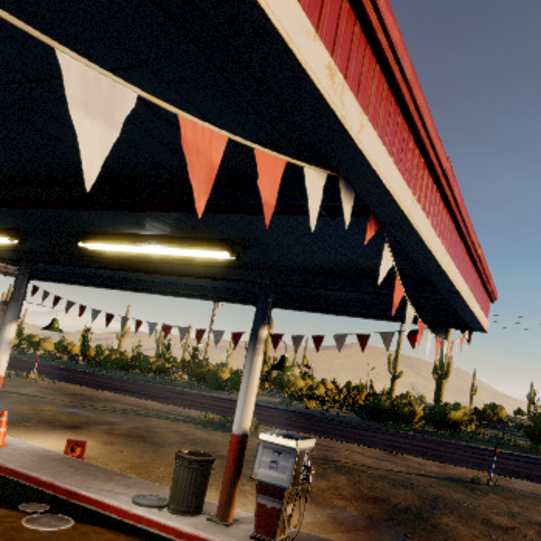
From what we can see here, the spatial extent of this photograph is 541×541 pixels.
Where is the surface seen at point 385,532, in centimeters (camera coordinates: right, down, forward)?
(217, 489, 883)

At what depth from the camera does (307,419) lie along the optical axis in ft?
80.4

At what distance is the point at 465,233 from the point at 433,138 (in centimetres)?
212

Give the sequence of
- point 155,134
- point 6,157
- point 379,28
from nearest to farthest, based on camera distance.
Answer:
point 379,28 < point 155,134 < point 6,157

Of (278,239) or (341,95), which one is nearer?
(341,95)

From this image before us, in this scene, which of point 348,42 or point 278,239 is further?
point 278,239

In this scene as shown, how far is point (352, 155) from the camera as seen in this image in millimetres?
2854

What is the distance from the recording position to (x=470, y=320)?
773 cm

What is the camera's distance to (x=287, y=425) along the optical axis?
802 inches

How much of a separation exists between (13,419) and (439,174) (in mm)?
14592

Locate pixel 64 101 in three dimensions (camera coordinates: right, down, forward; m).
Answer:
(-1.40, -1.17, 3.72)

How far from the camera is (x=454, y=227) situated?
5367mm

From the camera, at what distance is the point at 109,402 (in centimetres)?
2062

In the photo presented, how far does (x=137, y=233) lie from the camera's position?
7.58 meters

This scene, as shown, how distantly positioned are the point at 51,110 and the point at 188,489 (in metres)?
6.12

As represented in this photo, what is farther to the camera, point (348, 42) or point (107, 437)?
point (107, 437)

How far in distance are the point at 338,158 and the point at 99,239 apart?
19.4ft

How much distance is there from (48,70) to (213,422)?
16110mm

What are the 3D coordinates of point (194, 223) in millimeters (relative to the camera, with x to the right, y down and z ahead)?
(-900, -567, 6368)

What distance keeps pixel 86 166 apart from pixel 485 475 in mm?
16669

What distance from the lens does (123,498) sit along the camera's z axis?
837cm

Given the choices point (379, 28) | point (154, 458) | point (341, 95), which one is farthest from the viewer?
point (154, 458)

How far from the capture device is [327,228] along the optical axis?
540cm
